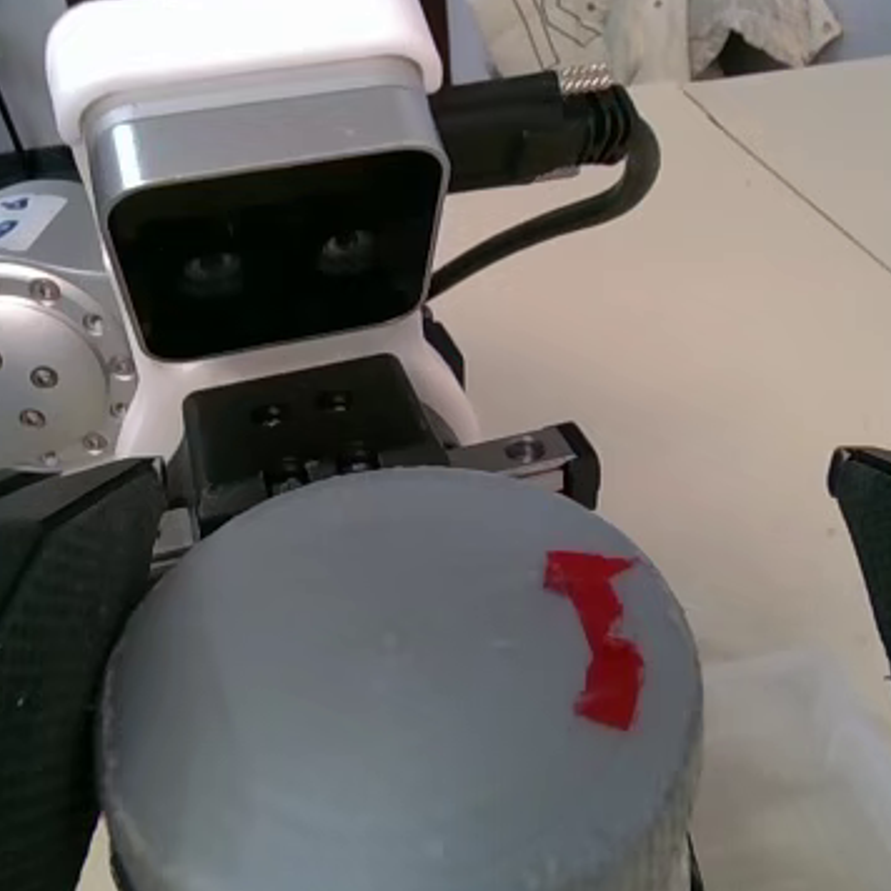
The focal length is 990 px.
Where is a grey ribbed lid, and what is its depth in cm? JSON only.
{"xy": [406, 772], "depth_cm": 7.0}
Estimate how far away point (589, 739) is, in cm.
7.1
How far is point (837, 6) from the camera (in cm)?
109.6
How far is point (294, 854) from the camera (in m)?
0.067
